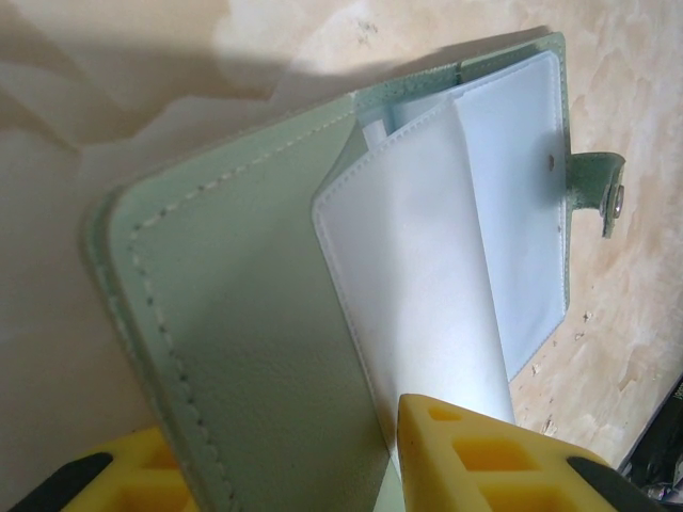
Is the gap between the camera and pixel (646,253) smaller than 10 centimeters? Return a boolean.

false

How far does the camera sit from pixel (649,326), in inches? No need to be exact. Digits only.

10

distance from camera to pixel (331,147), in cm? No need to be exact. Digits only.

7

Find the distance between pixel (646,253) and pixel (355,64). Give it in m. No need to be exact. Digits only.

0.23

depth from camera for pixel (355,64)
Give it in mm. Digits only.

91

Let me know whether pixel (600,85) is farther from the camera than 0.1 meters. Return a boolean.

true

